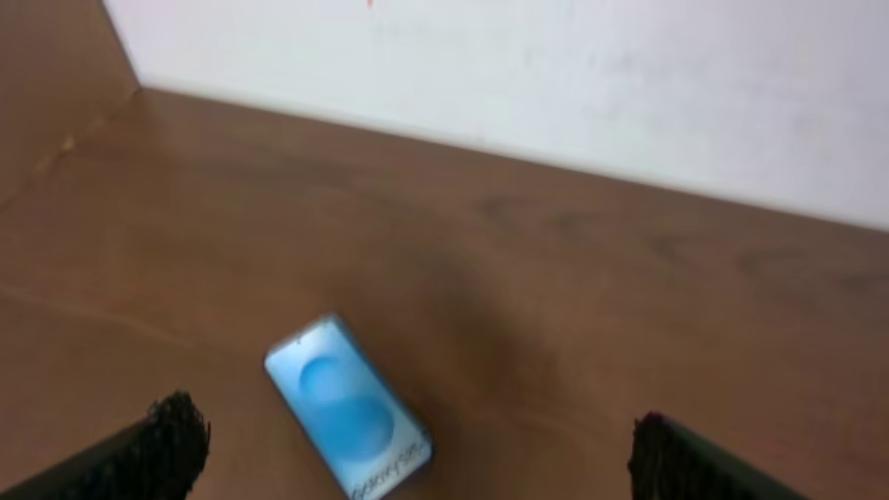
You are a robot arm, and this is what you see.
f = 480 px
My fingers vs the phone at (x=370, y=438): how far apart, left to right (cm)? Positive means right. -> -3.7
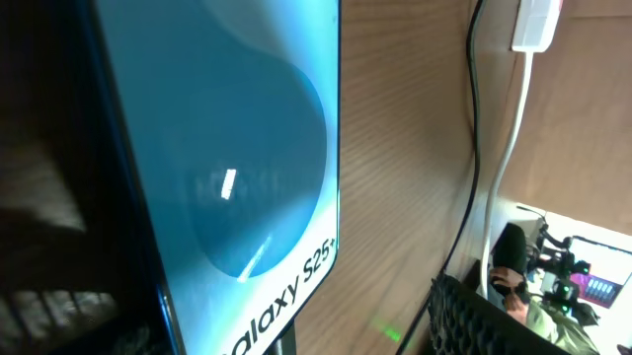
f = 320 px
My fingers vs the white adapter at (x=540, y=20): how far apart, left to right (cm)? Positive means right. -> +19.3
